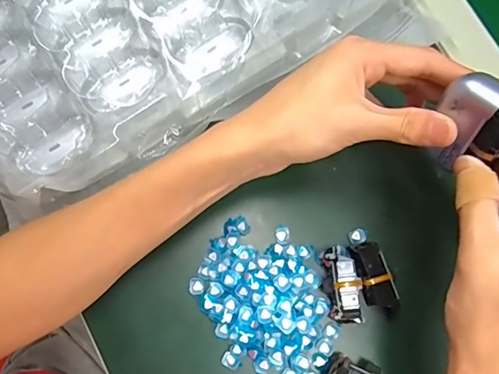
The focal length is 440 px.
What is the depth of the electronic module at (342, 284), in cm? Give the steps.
Opposite edges: (340, 246), (345, 323)
Actual span: about 5.6 cm
Span in pixels = sqrt((345 - 340)^2 + (323 - 246)^2) = 77 px
Depth = focal length * actual span / span in pixels = 440 * 5.6 / 77 = 32.0 cm
